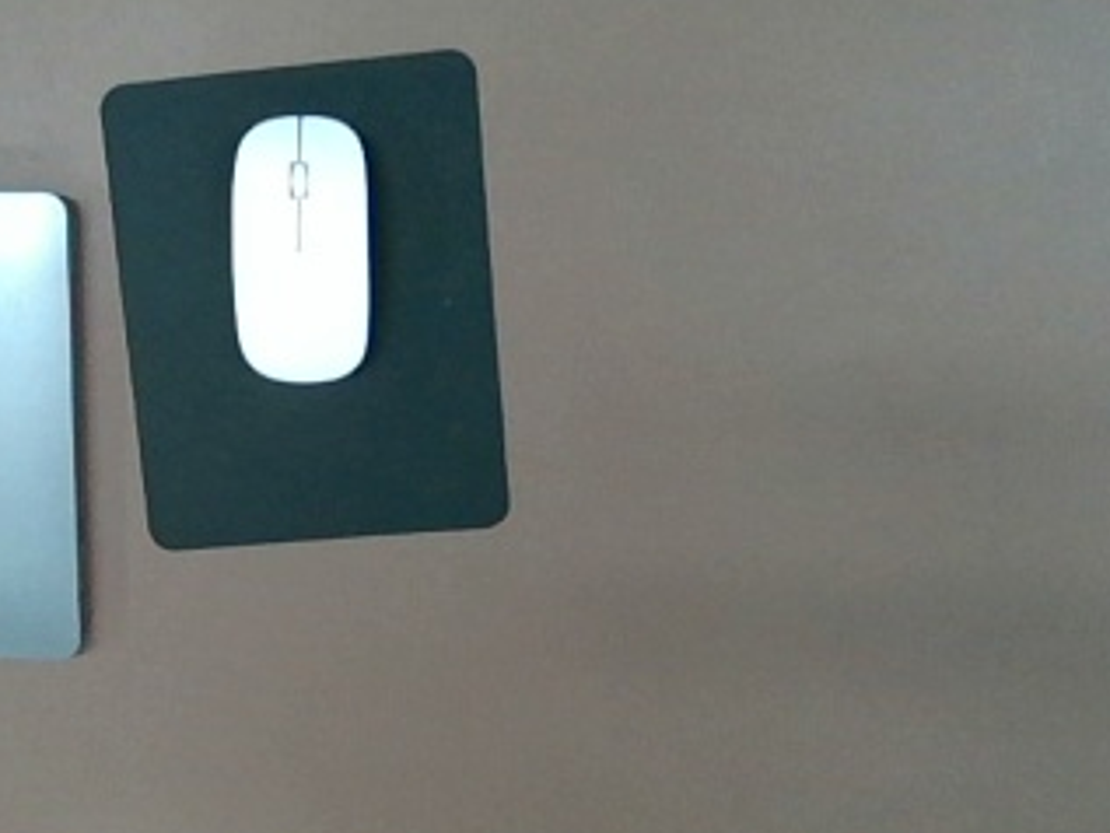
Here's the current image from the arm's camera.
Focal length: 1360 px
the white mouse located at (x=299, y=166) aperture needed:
5.9 centimeters.
